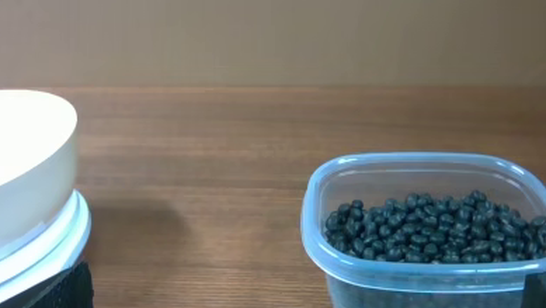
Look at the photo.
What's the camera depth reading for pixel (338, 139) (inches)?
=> Approximately 19.7 inches.
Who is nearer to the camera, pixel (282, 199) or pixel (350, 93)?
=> pixel (282, 199)
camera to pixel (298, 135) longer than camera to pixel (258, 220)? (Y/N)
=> Y
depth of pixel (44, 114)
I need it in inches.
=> Pixel (44, 114) sits about 15.0 inches away.
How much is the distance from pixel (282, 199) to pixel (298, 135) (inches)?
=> About 4.5 inches.
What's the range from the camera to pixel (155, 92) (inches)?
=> It's about 24.9 inches away.
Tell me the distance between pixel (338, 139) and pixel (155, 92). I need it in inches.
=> Around 10.9 inches.
